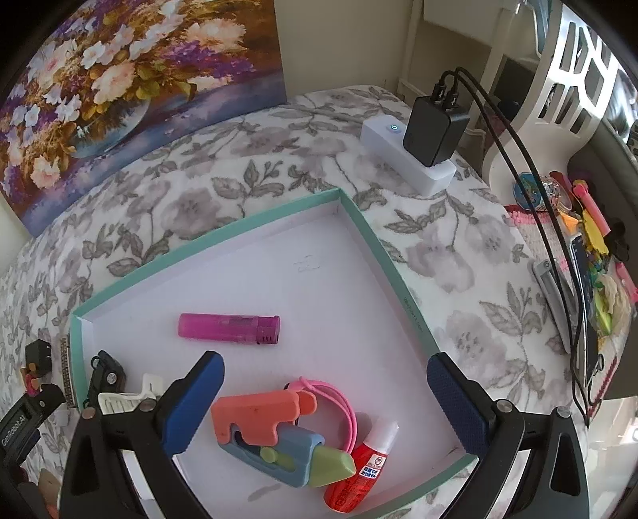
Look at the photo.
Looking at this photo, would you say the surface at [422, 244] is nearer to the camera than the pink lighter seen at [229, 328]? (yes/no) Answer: no
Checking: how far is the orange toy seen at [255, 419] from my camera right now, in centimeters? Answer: 11.6 cm
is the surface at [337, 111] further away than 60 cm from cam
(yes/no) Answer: no
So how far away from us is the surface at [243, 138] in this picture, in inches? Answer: 10.5 in
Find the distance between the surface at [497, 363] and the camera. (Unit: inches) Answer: 6.4 in
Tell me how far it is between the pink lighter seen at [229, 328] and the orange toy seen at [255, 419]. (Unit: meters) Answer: 0.070 m
